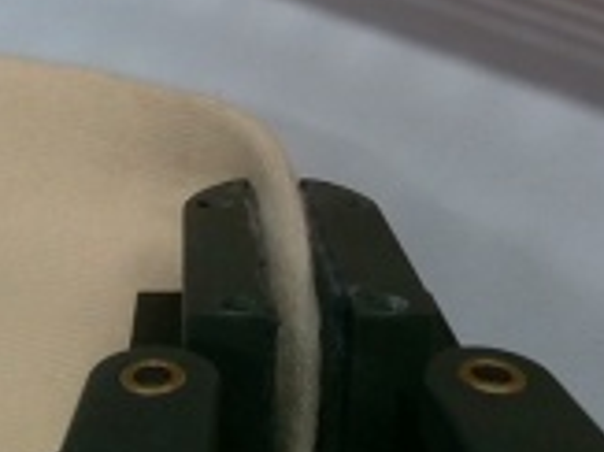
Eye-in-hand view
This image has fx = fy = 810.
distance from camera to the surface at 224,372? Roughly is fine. That's 3 inches.
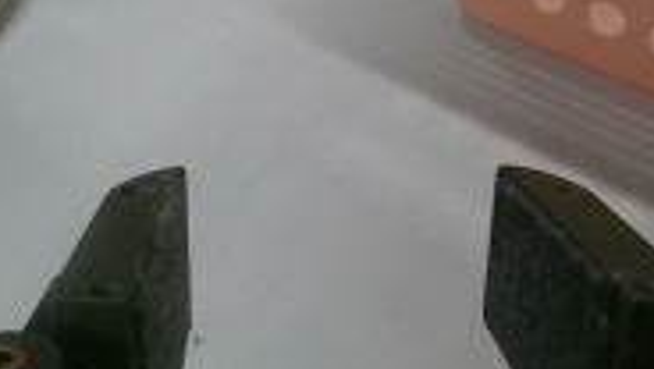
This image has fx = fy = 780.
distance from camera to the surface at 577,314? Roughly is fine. That's 3 inches.
